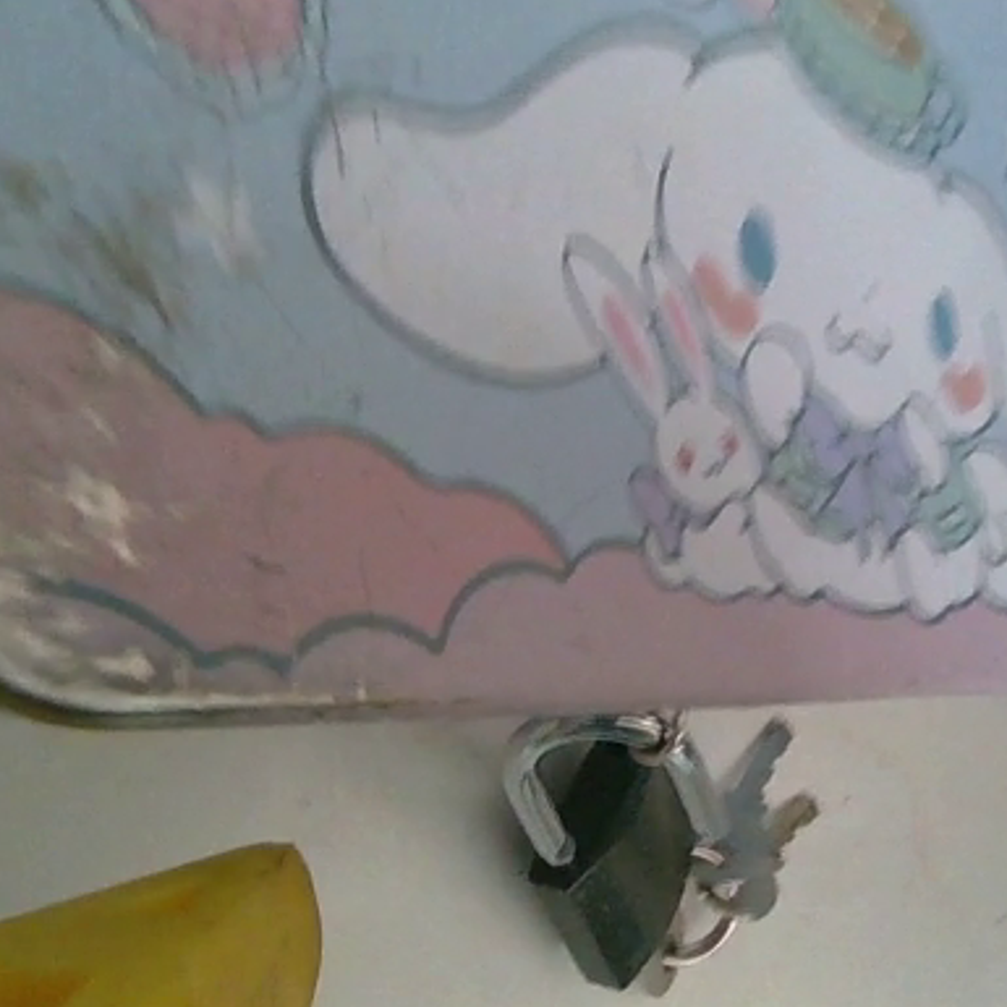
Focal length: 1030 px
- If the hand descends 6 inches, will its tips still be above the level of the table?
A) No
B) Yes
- A)
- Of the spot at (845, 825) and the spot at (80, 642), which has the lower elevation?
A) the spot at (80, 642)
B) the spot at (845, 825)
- B)
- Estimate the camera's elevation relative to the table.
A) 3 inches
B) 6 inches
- B)
